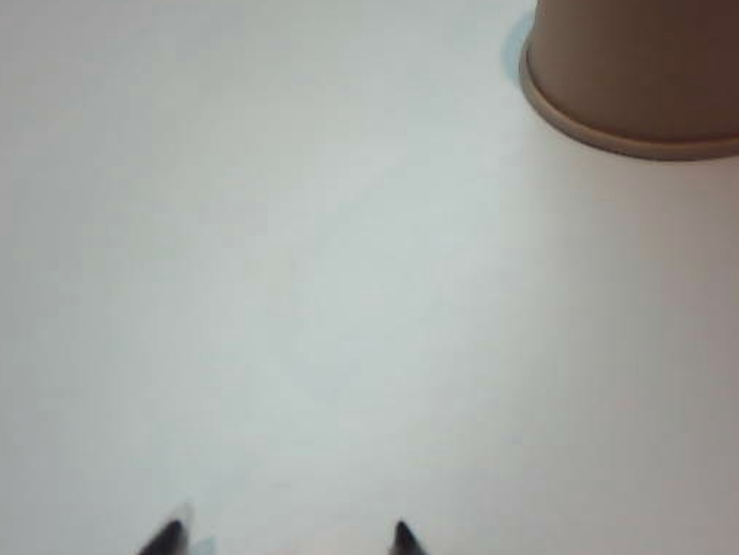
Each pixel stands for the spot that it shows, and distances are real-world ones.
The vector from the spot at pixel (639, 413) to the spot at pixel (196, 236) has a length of four inches.
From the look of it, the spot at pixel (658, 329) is five inches from the camera.
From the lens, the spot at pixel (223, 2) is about nine inches away.
